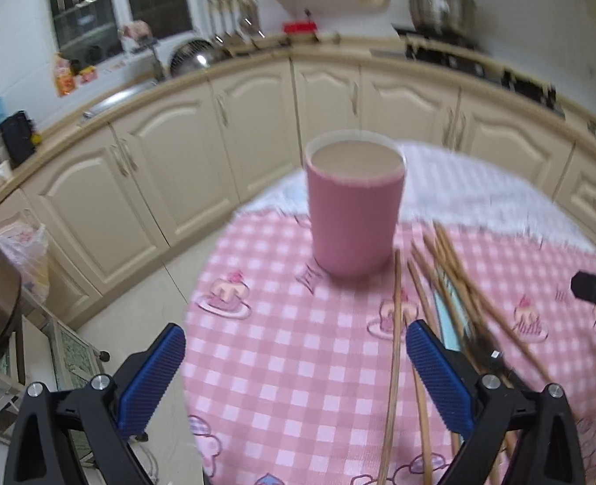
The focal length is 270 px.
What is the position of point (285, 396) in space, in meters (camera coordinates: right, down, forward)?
(-0.009, 0.115, 0.179)

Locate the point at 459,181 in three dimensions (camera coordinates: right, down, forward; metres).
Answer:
(0.242, -0.093, 0.345)

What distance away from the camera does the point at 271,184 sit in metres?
1.460

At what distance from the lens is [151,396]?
0.238ft

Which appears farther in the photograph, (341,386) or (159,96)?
(159,96)

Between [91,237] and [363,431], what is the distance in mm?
1161

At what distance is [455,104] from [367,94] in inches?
14.28

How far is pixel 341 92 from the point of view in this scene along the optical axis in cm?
100.9

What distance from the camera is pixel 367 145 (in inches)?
8.84

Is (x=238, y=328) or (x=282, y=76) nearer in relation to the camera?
(x=238, y=328)

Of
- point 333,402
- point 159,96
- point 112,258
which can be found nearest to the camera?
point 333,402

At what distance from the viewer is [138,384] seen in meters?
0.066

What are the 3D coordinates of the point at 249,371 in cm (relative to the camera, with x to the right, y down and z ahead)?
(-3.8, 10.2, 19.5)

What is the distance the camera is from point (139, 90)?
1035 mm

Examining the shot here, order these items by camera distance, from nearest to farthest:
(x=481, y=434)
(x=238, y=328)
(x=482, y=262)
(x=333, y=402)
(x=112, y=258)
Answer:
(x=481, y=434), (x=333, y=402), (x=238, y=328), (x=482, y=262), (x=112, y=258)

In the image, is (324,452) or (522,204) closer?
(324,452)

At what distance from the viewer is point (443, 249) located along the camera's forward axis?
0.853 ft

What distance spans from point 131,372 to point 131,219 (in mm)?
1130

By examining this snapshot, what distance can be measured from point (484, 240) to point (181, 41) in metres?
1.754

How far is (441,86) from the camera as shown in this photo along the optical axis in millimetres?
676

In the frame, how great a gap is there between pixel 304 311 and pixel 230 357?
7.5cm

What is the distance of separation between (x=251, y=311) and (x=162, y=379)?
0.153m

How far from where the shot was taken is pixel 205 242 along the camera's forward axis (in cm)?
132.1
